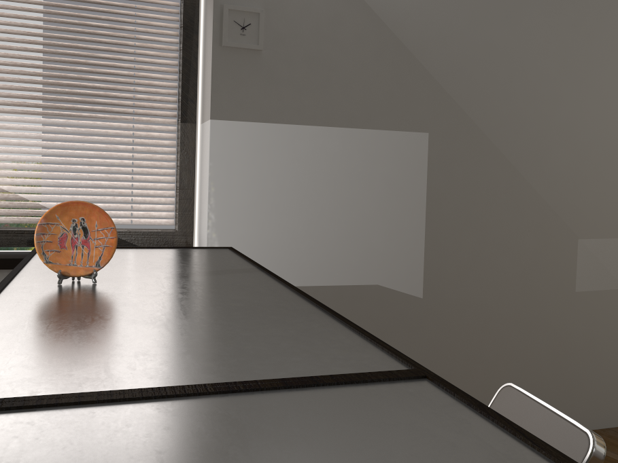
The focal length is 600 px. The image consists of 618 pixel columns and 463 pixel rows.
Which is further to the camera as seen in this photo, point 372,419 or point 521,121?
point 521,121

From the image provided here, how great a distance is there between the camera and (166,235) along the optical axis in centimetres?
292

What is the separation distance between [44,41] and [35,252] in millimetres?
1290

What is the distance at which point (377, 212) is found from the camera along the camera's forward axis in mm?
2967

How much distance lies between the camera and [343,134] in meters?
2.87

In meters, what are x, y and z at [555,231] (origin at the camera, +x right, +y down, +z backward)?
(1.36, 0.00, -3.31)

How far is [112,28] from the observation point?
9.14 feet

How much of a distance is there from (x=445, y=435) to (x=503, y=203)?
2722mm

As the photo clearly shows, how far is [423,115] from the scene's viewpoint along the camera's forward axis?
300 centimetres

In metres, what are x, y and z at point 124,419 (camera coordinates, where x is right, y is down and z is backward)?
(-0.20, 0.20, -0.65)

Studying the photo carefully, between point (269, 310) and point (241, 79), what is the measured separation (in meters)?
1.72

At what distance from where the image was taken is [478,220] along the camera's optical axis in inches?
124

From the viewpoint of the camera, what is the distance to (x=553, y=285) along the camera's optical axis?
3.34 meters

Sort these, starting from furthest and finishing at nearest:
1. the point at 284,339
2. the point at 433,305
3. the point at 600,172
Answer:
the point at 600,172
the point at 433,305
the point at 284,339

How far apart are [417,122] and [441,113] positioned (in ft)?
0.48

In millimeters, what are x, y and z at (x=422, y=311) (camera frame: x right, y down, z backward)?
(583, 413, -3099)

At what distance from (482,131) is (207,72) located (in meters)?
1.42

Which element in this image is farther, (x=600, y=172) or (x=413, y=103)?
(x=600, y=172)

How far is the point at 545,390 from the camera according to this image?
3391 millimetres

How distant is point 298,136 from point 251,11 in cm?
59

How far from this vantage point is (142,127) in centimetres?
287

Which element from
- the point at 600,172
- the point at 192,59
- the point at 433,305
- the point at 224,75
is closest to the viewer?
the point at 224,75

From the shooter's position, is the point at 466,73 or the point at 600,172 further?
the point at 600,172
